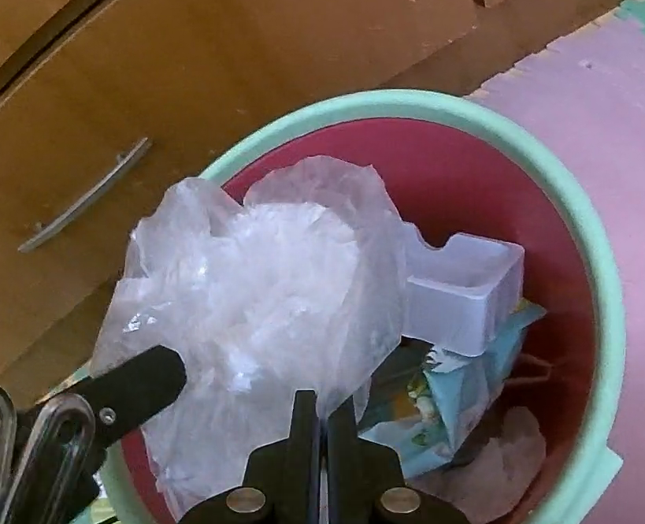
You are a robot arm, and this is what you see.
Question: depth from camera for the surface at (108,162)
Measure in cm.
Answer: Approximately 36.2 cm.

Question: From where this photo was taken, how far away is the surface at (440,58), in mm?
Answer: Close to 472 mm.

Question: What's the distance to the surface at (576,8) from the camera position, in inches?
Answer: Close to 19.4 in.

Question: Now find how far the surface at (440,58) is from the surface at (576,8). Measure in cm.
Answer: I get 22.6 cm.

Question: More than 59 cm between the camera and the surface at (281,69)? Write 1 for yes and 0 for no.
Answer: 0

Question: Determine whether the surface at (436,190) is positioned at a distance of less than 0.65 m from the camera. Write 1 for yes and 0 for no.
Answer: 1

